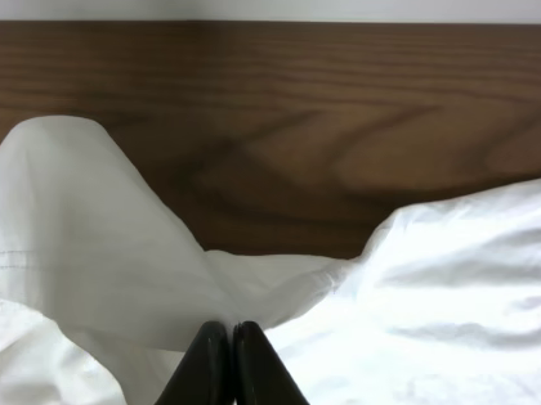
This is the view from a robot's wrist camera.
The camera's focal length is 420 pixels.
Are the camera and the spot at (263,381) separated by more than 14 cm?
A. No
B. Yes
A.
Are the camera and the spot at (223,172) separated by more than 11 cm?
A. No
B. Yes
B.
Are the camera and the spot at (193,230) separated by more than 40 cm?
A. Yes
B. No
B.
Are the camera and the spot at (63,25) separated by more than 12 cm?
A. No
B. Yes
B.
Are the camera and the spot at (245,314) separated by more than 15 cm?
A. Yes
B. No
A.
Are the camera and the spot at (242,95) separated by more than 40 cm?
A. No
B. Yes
A.
